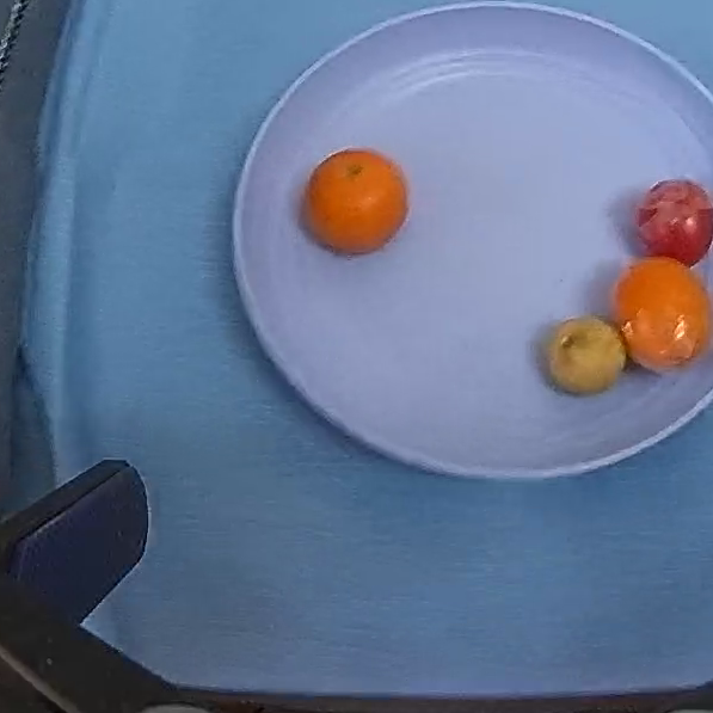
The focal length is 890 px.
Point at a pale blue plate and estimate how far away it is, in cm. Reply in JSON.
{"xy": [502, 54], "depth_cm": 36.5}
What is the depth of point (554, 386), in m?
0.309
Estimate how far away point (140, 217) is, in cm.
33.9
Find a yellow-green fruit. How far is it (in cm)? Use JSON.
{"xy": [583, 355], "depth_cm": 29.7}
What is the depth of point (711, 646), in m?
0.270
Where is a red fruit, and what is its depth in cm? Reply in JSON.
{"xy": [674, 219], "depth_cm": 31.6}
